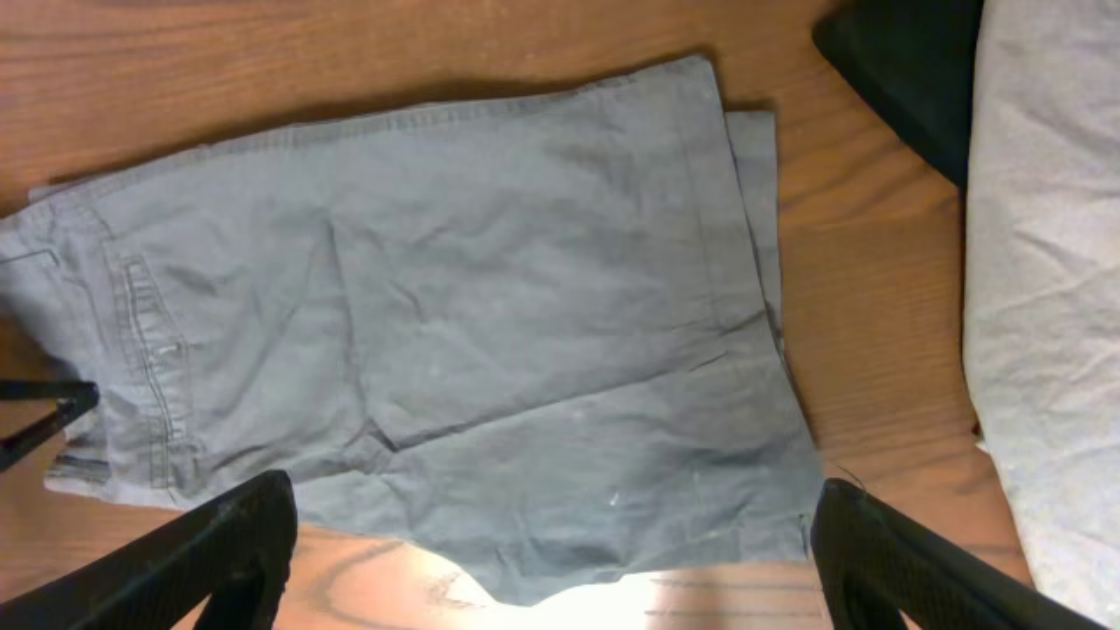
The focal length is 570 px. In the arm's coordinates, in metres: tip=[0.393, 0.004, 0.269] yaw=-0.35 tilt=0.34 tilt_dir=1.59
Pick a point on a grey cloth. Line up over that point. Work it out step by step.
Grey cloth: pixel (417, 305)
Where the gripper would land: (611, 317)
Gap right in the image ≈ -0.134 m
Gap up in the image ≈ 0.004 m
Image right, in the arm's axes = (cos(yaw), sin(yaw)) = (cos(-0.35), sin(-0.35)) = (0.939, -0.343)
Image up, in the arm's axes = (-sin(yaw), cos(yaw)) = (0.343, 0.939)
Move = gap right · image right + gap up · image up = -0.134 · (0.939, -0.343) + 0.004 · (0.343, 0.939) = (-0.124, 0.050) m
Goal = tip + move = (0.393, 0.004) + (-0.124, 0.050) = (0.269, 0.054) m
Distance to move = √((-0.124)² + 0.050²) = 0.134 m
Lined up before moving (within 0.02 m)? 0.134 ≥ 0.02, so no
